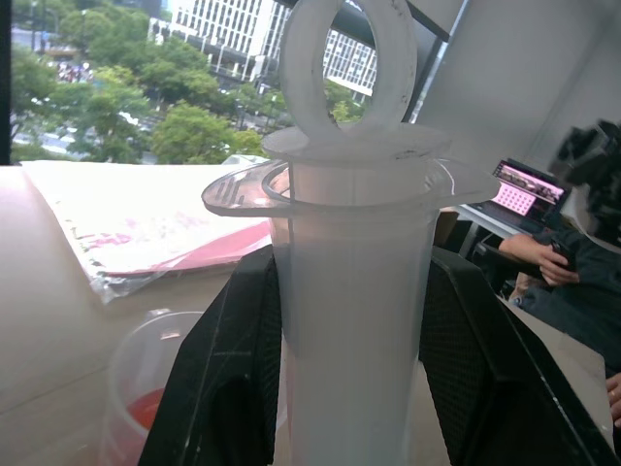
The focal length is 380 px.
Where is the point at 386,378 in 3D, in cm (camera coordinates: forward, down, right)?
(8.8, 3.3, 1.7)

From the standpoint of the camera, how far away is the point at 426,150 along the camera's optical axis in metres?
0.072

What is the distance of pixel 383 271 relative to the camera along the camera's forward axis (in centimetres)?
7.7

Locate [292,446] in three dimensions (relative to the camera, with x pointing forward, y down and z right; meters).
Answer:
(0.100, 0.055, -0.005)

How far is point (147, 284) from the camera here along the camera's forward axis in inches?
14.68

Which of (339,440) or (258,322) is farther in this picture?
(339,440)

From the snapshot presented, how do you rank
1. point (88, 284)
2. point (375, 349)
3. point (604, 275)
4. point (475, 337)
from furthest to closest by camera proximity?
1. point (604, 275)
2. point (88, 284)
3. point (375, 349)
4. point (475, 337)

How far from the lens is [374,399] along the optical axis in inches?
3.52

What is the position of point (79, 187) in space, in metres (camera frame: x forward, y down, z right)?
(0.459, -0.056, -0.276)

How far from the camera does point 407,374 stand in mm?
91

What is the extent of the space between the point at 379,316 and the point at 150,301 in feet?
1.057

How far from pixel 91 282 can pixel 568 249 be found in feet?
3.150

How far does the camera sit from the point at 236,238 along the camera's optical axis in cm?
47.7

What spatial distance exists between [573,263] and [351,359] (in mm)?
999

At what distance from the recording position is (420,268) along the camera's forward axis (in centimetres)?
8.0

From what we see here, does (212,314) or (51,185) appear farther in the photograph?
(51,185)

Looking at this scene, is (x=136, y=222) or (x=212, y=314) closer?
(x=212, y=314)

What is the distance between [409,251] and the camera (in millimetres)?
77

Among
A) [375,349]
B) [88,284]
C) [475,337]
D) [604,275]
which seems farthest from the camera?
[604,275]

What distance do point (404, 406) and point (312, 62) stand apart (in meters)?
0.080

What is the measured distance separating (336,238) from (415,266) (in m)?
0.018

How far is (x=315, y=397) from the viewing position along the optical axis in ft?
0.298

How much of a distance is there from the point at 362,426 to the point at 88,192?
0.468 m
